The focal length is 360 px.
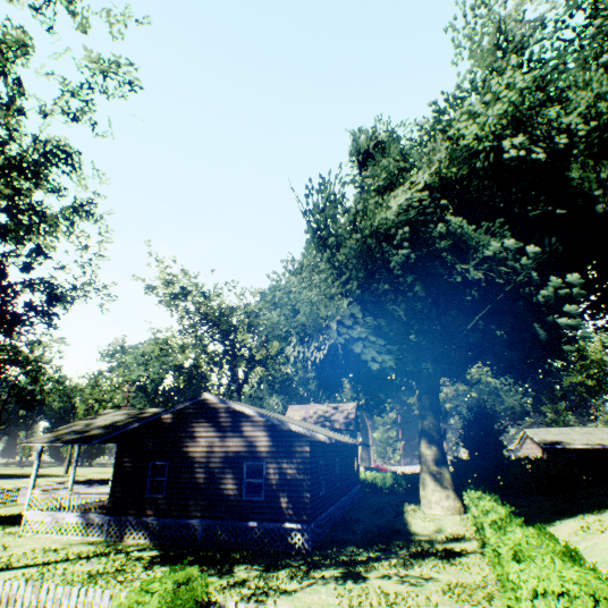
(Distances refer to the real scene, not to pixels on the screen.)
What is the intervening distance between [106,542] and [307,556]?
31.4 feet

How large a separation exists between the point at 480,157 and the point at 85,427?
81.5 ft

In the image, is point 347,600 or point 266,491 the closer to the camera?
point 347,600

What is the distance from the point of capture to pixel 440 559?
13536 millimetres

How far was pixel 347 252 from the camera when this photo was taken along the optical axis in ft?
54.0

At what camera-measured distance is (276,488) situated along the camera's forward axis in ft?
51.8

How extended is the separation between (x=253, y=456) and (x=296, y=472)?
2.19 m

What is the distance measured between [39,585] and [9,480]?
201ft

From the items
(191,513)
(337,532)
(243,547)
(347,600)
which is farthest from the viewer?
(337,532)

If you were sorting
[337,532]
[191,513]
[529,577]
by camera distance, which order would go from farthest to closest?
[337,532]
[191,513]
[529,577]

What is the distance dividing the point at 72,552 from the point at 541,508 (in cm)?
2695

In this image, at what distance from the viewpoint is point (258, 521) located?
15461mm

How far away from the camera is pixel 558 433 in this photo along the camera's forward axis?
4465 centimetres

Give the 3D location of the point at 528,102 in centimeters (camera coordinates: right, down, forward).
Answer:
(945, -844, 1567)

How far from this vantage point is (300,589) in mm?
10705

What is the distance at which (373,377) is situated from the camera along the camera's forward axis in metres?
26.5

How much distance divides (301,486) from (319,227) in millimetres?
11739

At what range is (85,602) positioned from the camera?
279 inches

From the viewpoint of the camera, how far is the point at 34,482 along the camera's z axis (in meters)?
18.9

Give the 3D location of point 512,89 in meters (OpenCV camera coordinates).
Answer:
(8.66, -8.88, 15.50)

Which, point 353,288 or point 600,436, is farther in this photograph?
point 600,436

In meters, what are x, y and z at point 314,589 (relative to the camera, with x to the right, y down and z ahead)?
(0.34, 8.80, 10.70)

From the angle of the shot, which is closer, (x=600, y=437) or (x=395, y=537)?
(x=395, y=537)
